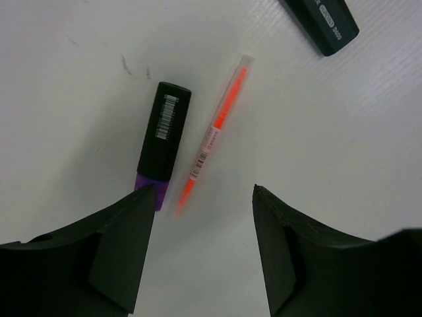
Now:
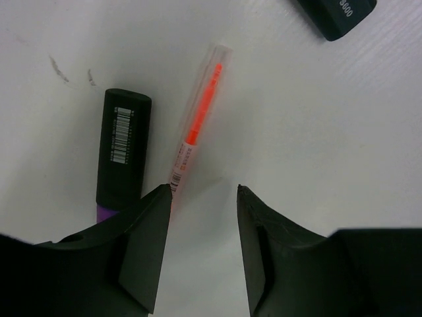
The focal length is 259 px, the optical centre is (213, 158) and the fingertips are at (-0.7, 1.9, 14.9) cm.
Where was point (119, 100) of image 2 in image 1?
[169, 89]
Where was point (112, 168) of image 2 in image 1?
[155, 142]
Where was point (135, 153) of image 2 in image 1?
[174, 132]
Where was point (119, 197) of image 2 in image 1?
[156, 167]
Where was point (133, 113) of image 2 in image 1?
[178, 100]
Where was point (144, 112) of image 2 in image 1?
[186, 100]
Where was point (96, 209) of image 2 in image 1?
[135, 178]
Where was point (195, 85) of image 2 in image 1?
[225, 83]
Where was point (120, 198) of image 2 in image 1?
[157, 168]
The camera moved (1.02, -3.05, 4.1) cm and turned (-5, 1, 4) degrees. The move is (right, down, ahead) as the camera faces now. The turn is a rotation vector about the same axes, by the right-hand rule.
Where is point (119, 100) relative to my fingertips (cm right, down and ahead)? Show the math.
In image 1: (169, 89)
Lens distortion: small
Corrected for the turn = (169, 89) rotated by (5, -1, -4) degrees = (157, 67)
Parallax in x = 157 - 119 = 38 px
Pixels from centre = 157 - 213 = -56 px
Depth = (focal length × move right - pixels from centre × move ahead) / parallax = (259 × 1.02 - (-56) × 4.1) / 38 = (264.18 - (-229.6)) / 38 = 493.78 / 38 = 13.0 cm
Right of the camera = (x - centre x) × depth / focal length = (119 - 213) × 13.0 / 259 = -4.7 cm
Down from the camera = (y - centre y) × depth / focal length = (100 - 158) × 13.0 / 259 = -2.9 cm
From the fingertips = (right, down, depth) - fingertips = (-4.7, -2.9, 13.0) - (-0.7, 1.9, 14.9) = (-4.0, -4.8, -1.9) cm
Between the fingers? no
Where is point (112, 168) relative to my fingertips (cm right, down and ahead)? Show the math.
In image 1: (155, 142)
Lens distortion: small
Corrected for the turn = (155, 142) rotated by (5, -1, -4) degrees = (148, 123)
Parallax in y = 123 - 168 = -45 px
Pixels from centre = 123 - 158 = -35 px
Depth = (focal length × move down - pixels from centre × move ahead) / parallax = (259 × (-3.05) - (-35) × 4.1) / (-45) = (-789.95 - (-143.5)) / (-45) = -646.45 / (-45) = 14.4 cm
Right of the camera = (x - centre x) × depth / focal length = (112 - 213) × 14.4 / 259 = -5.6 cm
Down from the camera = (y - centre y) × depth / focal length = (168 - 158) × 14.4 / 259 = 0.6 cm
From the fingertips = (right, down, depth) - fingertips = (-5.6, 0.6, 14.4) - (-0.7, 1.9, 14.9) = (-4.9, -1.3, -0.5) cm
Between the fingers? maybe
